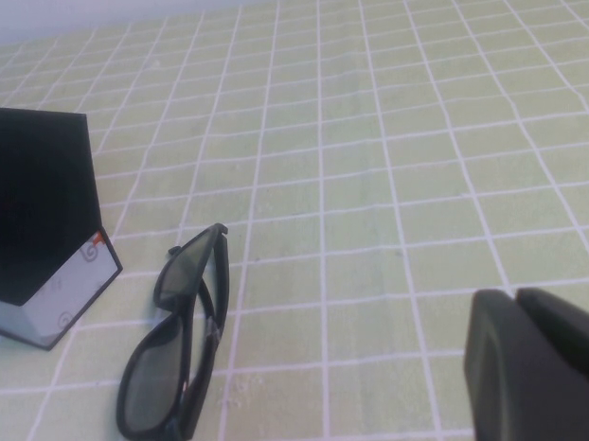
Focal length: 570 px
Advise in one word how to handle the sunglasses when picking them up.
Gently

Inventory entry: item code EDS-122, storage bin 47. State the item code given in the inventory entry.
The item code is EDS-122.

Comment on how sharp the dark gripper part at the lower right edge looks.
It looks blurry and out of focus.

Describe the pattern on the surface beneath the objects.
grid of pale lines

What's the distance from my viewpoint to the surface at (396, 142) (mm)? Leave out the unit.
440

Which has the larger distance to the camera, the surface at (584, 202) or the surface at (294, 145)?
surface at (294, 145)

